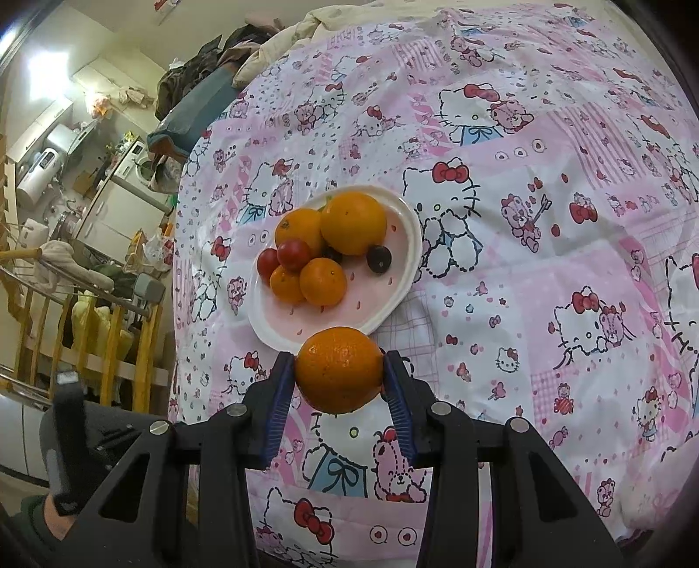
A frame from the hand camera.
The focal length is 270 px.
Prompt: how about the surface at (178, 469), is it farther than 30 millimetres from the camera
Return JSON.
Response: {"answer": true}

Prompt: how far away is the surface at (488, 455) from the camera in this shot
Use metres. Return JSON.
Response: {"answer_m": 0.061}

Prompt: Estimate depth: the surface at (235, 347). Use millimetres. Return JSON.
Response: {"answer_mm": 304}

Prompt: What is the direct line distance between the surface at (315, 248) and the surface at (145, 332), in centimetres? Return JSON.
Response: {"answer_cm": 150.4}

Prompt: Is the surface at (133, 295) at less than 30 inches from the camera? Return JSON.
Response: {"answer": false}

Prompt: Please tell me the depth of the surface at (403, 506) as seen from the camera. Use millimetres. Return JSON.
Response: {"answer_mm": 144}

